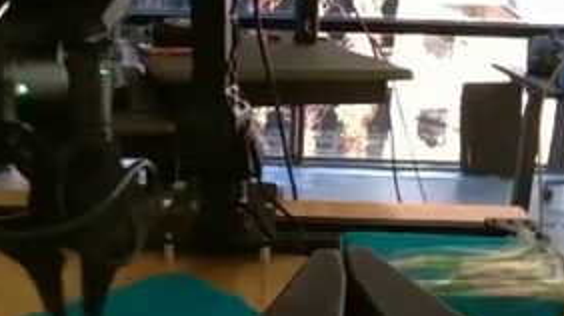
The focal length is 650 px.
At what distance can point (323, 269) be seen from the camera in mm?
95

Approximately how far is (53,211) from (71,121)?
60mm

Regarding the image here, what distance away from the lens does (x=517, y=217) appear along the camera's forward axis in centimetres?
81.9

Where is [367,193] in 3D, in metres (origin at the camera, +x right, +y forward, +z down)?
(0.448, 3.412, 0.185)

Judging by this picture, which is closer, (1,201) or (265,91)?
(1,201)

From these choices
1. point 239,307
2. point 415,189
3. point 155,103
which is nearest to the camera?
point 239,307

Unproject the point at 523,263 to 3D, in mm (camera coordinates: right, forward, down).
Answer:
(203, 544, 89)

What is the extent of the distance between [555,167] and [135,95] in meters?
2.99

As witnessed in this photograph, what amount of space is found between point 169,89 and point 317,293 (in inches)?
39.71

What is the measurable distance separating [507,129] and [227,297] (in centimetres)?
302.9

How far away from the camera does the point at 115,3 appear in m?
0.43

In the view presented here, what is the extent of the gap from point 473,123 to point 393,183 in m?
0.53

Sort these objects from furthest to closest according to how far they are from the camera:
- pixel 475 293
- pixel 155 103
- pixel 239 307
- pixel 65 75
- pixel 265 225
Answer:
1. pixel 155 103
2. pixel 265 225
3. pixel 239 307
4. pixel 475 293
5. pixel 65 75

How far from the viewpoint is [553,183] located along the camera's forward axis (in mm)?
3448

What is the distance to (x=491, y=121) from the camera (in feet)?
11.15

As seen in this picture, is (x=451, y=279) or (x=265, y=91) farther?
(x=265, y=91)

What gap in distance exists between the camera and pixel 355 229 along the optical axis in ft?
2.56

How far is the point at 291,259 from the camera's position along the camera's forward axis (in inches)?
28.34

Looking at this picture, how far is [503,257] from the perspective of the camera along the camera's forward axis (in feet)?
1.86

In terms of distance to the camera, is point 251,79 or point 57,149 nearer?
point 57,149

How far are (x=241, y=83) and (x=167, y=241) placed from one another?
457 millimetres

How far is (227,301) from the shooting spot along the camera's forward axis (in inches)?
24.59

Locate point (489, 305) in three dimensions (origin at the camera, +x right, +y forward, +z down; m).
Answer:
(0.164, 0.510, 0.116)
